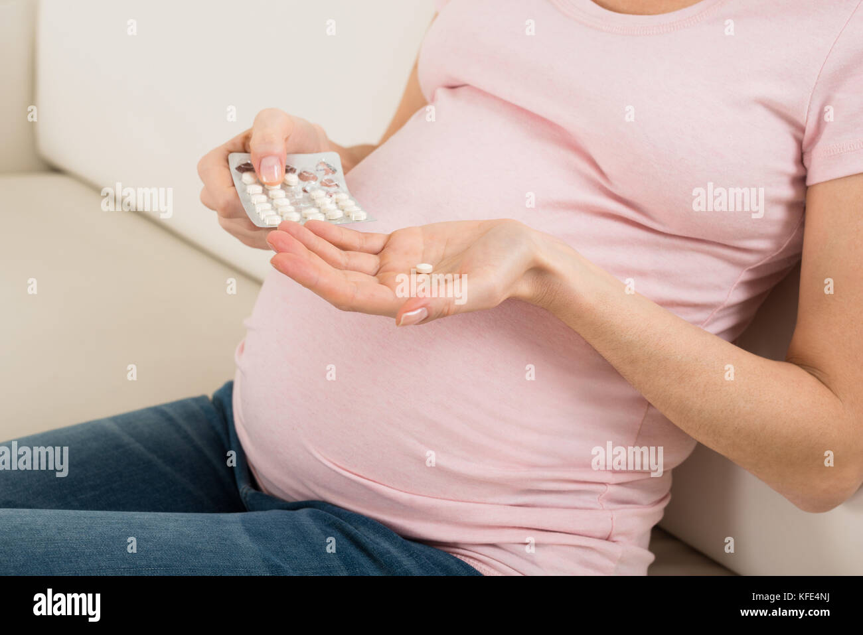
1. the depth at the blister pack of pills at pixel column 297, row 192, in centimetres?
72.2 centimetres
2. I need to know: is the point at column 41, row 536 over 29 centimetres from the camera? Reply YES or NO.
YES
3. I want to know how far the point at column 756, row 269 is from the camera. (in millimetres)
702 millimetres
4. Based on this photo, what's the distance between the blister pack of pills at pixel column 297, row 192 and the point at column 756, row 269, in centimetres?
28.5 centimetres
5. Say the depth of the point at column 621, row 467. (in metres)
0.708 metres
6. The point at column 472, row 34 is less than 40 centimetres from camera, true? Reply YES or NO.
NO
